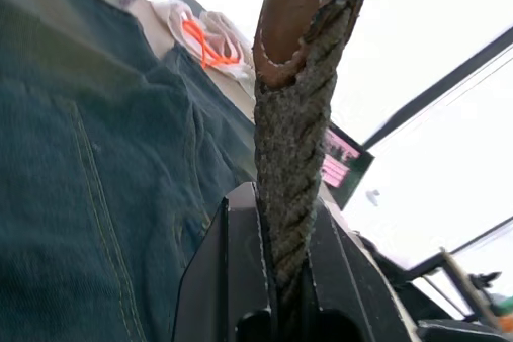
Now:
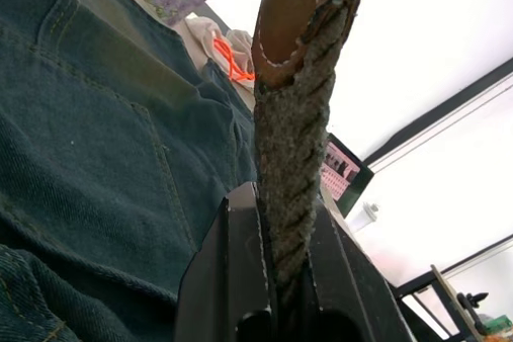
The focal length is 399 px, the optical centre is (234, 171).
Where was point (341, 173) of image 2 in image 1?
[339, 159]
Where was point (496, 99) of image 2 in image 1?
[500, 70]
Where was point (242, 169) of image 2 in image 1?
[204, 164]
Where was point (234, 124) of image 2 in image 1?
[193, 113]
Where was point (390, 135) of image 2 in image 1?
[390, 114]
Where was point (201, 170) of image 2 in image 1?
[147, 172]
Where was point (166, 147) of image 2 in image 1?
[97, 148]
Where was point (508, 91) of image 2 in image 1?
out of view
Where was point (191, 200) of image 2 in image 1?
[127, 212]
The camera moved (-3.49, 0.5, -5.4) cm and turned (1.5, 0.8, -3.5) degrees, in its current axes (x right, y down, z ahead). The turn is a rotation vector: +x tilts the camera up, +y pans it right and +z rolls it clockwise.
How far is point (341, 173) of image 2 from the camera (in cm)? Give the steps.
Match in image 1: (339, 159)
Lens distortion: small
Corrected for the turn = (339, 159) rotated by (-1.5, -0.8, 3.5) degrees = (333, 176)
Parallax in x = 333 - 341 = -8 px, too small to triangulate
Depth by eye ≈ 116.6 cm
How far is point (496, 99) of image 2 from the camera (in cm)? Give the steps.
Match in image 1: (500, 70)
Lens distortion: too large to triangulate
Depth by eye ≈ 128.3 cm
